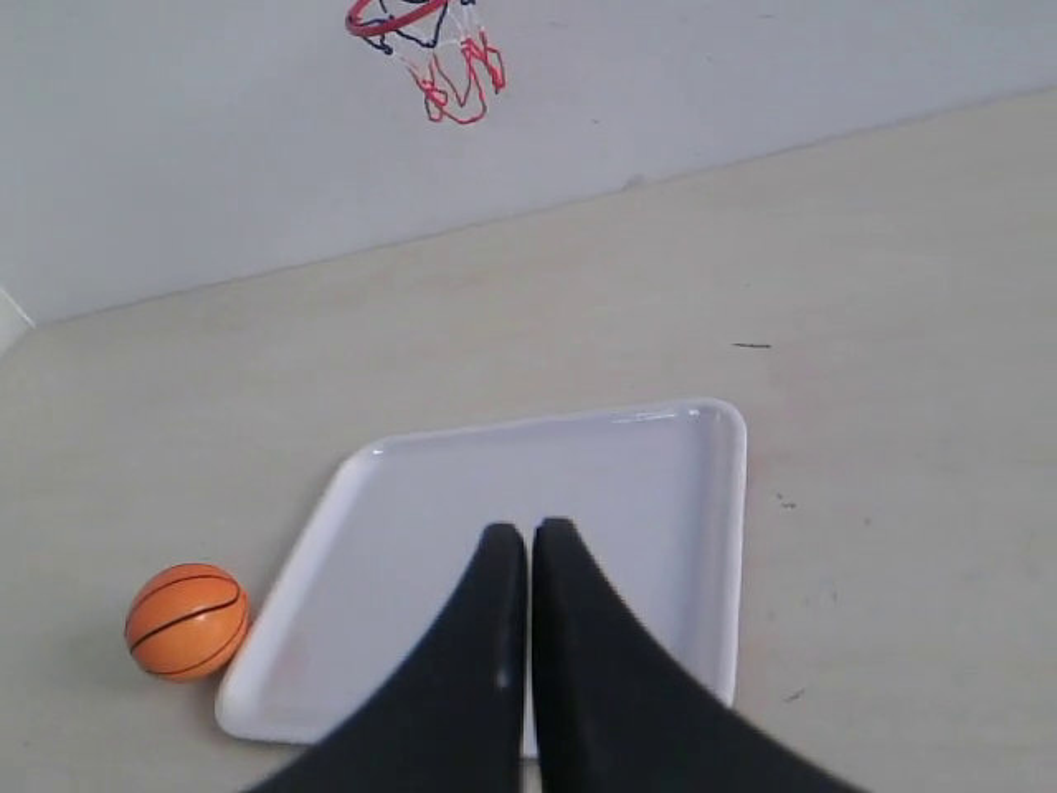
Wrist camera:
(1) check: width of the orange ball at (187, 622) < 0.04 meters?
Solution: No
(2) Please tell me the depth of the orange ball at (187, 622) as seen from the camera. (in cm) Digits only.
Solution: 41
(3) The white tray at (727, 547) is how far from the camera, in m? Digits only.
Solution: 0.36
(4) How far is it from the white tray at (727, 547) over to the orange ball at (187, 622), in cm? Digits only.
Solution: 27
